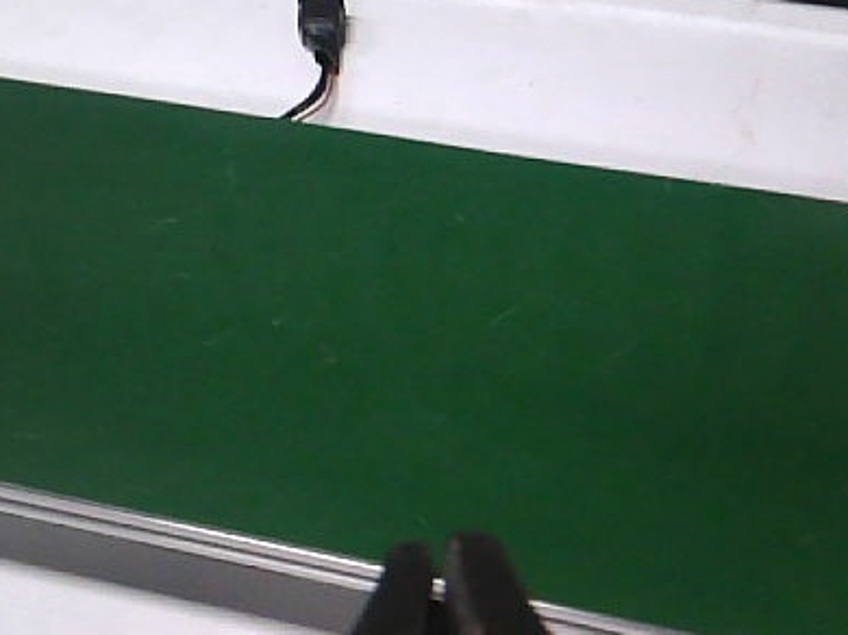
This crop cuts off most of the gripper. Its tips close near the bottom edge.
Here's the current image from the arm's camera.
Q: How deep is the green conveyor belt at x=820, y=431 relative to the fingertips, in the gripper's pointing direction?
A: approximately 170 millimeters
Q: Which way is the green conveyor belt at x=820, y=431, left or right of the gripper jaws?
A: right
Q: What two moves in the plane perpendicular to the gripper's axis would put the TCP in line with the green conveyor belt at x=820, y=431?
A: right by 101 millimeters / down by 59 millimeters
